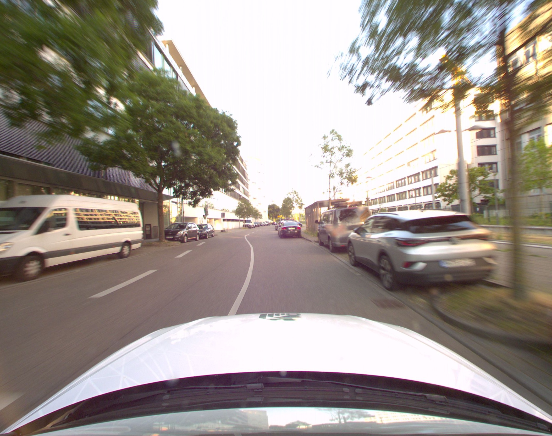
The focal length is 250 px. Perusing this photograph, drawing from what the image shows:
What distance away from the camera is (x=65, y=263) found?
8.31 meters

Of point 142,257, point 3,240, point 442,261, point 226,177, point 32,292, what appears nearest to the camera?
point 442,261

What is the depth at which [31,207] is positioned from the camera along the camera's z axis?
7778mm

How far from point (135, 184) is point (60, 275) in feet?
48.7

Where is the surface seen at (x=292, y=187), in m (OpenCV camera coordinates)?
(2.99, -5.27, 44.45)

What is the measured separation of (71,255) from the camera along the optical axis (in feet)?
28.0

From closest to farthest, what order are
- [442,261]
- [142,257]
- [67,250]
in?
[442,261] → [67,250] → [142,257]

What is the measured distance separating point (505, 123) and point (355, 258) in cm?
485

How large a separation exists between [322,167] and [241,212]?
41.7 metres

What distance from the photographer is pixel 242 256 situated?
10867 millimetres

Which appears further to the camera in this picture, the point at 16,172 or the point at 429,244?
the point at 16,172

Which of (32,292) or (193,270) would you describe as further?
(193,270)

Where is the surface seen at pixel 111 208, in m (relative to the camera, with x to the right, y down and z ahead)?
(-6.93, -0.39, 10.73)

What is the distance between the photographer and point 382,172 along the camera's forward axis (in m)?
72.0

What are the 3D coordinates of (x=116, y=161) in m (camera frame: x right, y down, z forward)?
(-8.36, -2.92, 13.35)

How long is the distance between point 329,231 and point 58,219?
10.1m

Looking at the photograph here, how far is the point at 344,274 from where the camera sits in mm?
6880

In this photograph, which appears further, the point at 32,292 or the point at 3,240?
the point at 3,240

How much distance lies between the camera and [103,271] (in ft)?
27.5

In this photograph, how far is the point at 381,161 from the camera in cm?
7180

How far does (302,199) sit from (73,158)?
33.4 metres

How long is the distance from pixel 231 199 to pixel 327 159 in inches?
1960

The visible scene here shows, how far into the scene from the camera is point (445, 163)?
45972 mm
